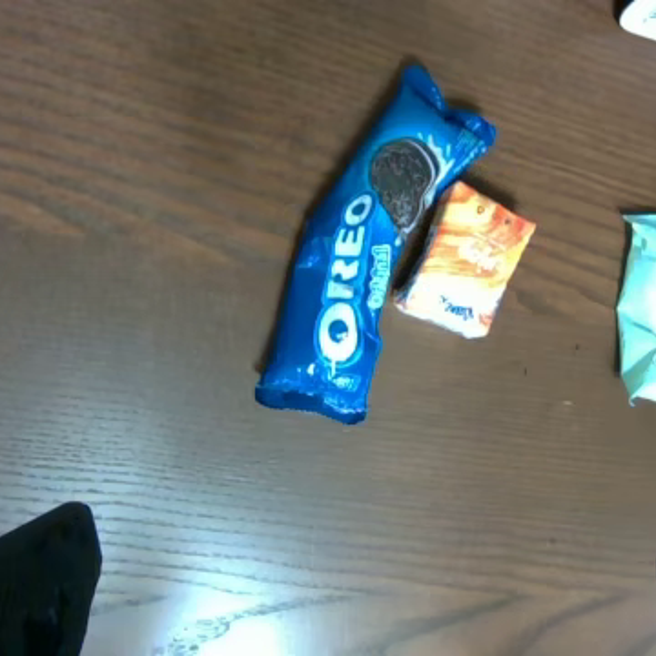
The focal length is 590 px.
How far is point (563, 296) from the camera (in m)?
0.37
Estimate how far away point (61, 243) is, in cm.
28.8
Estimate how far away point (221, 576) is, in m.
0.33
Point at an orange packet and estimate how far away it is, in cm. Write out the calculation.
Location: (478, 235)
Endpoints: (437, 323), (495, 201)
Size in the image = sqrt((495 - 437)^2 + (323 - 201)^2) = 135 px
True size ≈ 7.2 cm
Depth = focal length * true size / size in the image = 590 * 7.2 / 135 = 31.5 cm
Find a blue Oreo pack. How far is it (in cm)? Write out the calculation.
Location: (427, 143)
Endpoints: (294, 409), (440, 95)
Size in the image = sqrt((440 - 294)^2 + (409 - 95)^2) = 346 px
True size ≈ 18.5 cm
Depth = focal length * true size / size in the image = 590 * 18.5 / 346 = 31.5 cm
